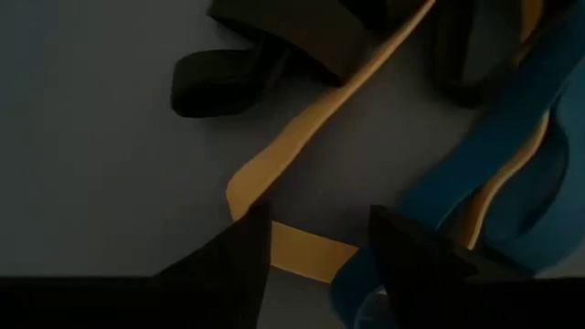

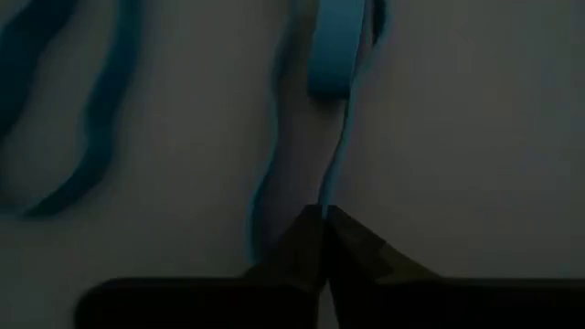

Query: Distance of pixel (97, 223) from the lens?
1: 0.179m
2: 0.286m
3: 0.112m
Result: 3
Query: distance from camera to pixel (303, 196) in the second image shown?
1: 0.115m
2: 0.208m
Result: 1
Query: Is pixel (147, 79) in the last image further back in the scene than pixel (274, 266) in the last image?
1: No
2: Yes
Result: 2
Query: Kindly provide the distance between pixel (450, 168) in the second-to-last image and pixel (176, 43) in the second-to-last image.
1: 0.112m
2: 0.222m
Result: 1
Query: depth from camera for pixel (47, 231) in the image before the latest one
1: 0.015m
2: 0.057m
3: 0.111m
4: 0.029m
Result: 3
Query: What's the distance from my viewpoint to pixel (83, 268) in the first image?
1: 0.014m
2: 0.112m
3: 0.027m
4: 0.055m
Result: 2
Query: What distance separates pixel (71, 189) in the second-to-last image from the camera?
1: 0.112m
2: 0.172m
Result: 1
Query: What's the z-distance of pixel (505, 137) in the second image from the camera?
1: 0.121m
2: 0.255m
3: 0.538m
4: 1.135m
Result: 1
